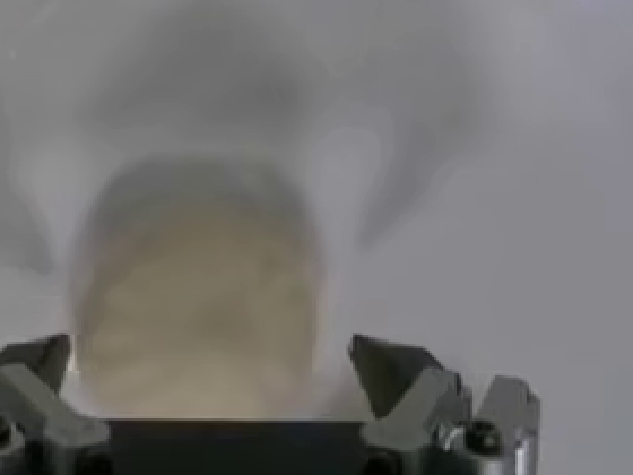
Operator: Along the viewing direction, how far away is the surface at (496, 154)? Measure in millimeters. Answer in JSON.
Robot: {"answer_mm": 283}
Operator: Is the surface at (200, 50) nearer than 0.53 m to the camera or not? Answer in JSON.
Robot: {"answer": true}
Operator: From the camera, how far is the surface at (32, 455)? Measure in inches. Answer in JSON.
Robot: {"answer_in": 5.7}
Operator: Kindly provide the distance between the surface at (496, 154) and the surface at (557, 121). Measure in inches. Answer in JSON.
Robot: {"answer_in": 1.0}
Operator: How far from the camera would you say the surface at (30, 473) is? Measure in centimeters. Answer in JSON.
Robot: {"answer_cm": 14.1}
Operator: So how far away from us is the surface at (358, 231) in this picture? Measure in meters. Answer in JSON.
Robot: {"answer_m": 0.273}
